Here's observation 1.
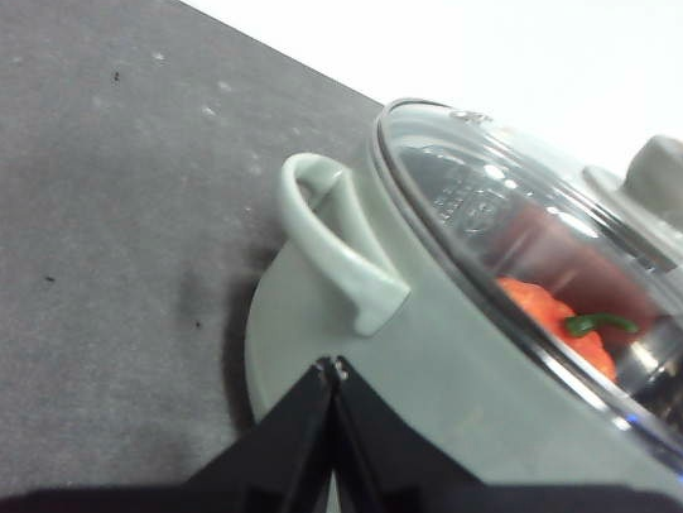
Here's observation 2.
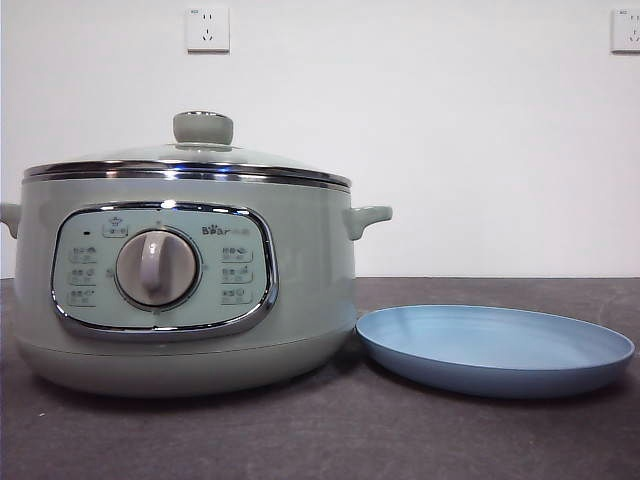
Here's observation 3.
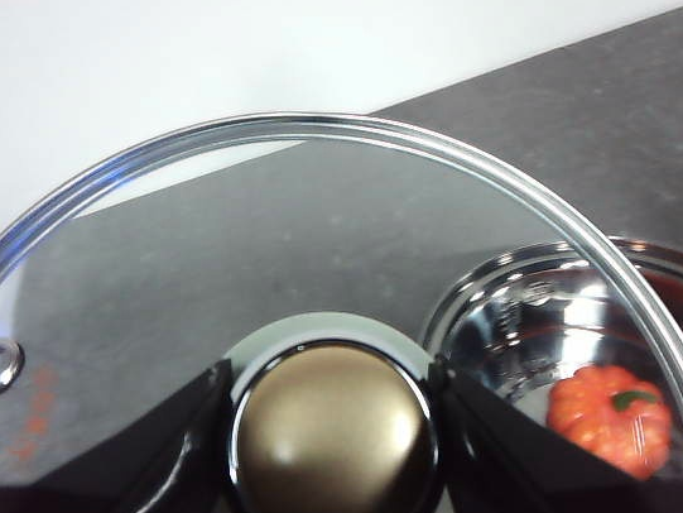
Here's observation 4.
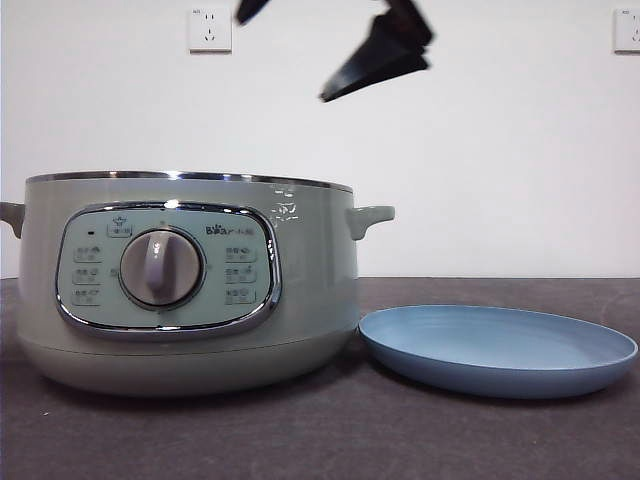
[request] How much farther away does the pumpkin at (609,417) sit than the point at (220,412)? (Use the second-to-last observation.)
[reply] 25.9 cm
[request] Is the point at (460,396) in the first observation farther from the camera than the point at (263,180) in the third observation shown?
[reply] nope
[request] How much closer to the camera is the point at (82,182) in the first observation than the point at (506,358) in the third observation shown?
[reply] 12.1 cm
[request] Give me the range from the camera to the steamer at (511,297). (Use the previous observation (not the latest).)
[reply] 43.5 cm
